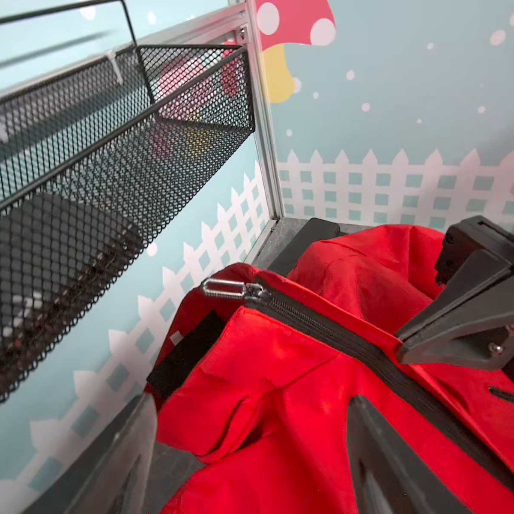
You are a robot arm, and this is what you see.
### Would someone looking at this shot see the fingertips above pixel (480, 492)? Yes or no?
Yes.

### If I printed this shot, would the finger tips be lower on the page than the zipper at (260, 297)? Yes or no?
Yes.

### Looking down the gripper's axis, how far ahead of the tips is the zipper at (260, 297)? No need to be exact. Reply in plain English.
The zipper at (260, 297) is 0.08 meters ahead.

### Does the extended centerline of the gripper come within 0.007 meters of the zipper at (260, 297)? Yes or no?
No.

